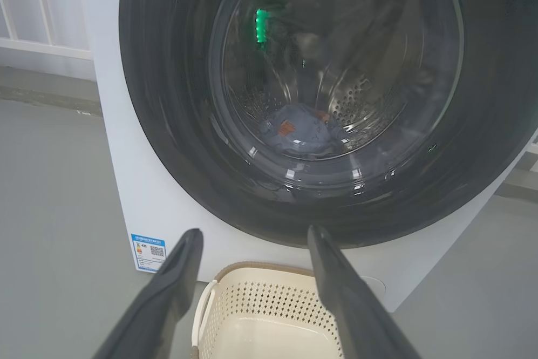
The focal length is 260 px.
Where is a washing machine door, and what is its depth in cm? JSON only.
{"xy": [172, 106], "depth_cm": 32.1}
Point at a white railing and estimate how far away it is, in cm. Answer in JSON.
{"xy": [4, 42], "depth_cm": 90.6}
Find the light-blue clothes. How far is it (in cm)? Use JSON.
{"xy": [296, 134], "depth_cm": 44.7}
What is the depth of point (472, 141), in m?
0.298
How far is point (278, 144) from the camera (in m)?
0.443
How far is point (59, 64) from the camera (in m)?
0.973
